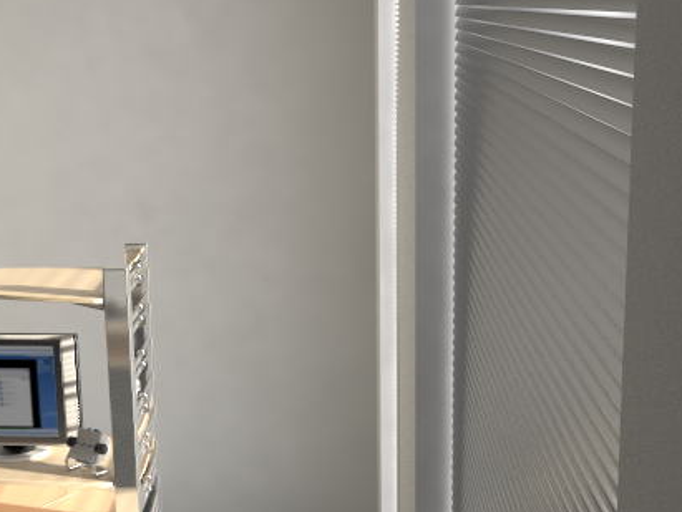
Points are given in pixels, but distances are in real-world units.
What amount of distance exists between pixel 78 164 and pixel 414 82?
3.80m

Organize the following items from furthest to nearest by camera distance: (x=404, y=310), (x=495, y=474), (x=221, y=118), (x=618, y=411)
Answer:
(x=221, y=118), (x=404, y=310), (x=495, y=474), (x=618, y=411)

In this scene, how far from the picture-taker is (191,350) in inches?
252

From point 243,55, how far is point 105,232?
951 mm

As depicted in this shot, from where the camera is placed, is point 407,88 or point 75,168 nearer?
point 407,88

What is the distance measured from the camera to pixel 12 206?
631cm

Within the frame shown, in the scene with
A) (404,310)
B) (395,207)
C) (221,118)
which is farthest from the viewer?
(221,118)

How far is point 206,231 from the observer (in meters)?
6.33

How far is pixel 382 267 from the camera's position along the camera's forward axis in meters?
5.54

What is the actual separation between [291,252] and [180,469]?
3.60 ft

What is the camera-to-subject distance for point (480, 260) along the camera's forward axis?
6.98ft

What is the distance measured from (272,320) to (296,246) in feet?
1.12

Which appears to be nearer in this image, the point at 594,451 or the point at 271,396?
the point at 594,451

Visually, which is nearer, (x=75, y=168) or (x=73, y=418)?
(x=73, y=418)

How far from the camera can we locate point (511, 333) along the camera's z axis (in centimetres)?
173

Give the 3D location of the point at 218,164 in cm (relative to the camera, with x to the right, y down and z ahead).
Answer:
(-52, -38, 628)

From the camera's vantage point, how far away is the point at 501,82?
1.84 m

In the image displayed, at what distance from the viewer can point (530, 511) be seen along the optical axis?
1.55 metres

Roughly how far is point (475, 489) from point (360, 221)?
13.5ft

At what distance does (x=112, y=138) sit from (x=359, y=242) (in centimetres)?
112

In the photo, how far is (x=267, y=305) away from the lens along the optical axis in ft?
20.9

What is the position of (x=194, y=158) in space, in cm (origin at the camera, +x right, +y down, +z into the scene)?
(-61, -41, 627)

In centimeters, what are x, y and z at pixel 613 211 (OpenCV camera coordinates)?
(20, -3, 107)
